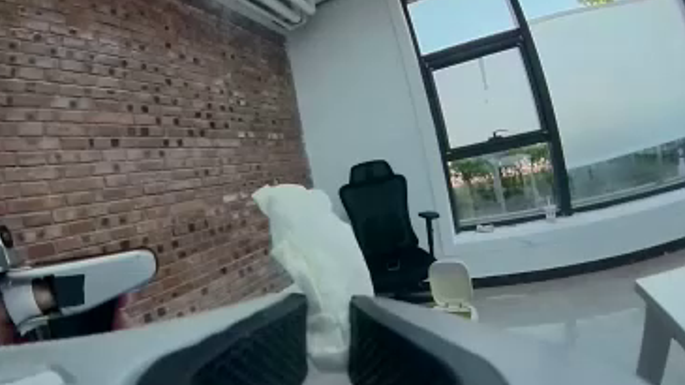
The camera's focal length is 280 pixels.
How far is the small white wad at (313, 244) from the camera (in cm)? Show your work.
Actual size ~ 6.9 cm
Edge pixels: (291, 184), (348, 339)
Size in the image = sqrt((348 - 291)**2 + (339 - 184)**2) = 165 px
Depth = focal length * actual size / size in the image = 280 * 6.9 / 165 = 11.7 cm
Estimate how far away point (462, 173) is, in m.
2.313
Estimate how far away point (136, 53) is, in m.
1.290
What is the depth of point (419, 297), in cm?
184.0
